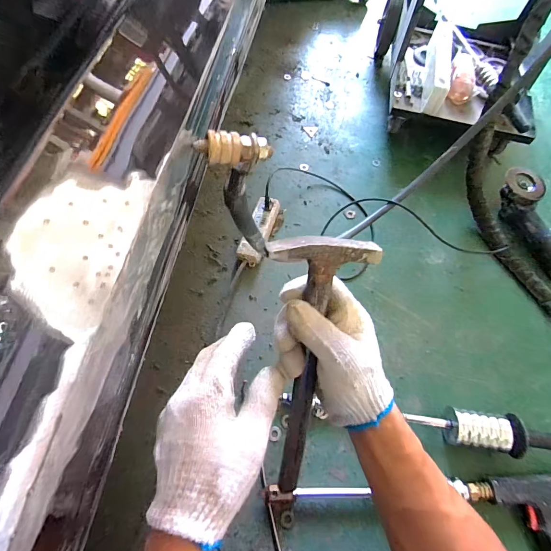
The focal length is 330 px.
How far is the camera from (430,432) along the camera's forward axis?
666 mm

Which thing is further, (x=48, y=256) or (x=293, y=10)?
(x=293, y=10)

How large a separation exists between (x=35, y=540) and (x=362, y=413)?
0.23 m

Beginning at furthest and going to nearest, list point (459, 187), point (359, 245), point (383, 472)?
point (459, 187)
point (383, 472)
point (359, 245)

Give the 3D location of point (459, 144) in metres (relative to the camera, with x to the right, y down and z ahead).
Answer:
(0.416, -0.297, 0.706)

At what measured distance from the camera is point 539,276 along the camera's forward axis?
82.3 centimetres

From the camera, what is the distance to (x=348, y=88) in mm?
1050

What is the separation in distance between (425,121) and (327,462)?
0.98m

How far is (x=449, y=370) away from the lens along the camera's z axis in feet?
2.38

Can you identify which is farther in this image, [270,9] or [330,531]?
[270,9]

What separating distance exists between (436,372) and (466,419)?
122 mm

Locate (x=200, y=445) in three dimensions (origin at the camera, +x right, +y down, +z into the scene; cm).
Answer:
(-5.3, 12.0, 25.1)

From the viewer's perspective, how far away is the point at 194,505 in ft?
0.79

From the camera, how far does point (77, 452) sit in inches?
6.43

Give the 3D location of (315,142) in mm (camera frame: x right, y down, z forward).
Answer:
(121, -403, 965)

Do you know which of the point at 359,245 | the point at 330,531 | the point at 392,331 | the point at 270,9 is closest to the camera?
the point at 359,245

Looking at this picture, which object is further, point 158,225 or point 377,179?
point 377,179

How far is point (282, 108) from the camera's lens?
3.329 feet

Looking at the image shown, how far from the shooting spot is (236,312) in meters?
0.73

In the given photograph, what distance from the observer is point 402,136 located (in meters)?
1.06

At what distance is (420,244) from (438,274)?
0.09 metres

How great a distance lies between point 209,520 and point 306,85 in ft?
3.83

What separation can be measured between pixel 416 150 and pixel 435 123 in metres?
0.10
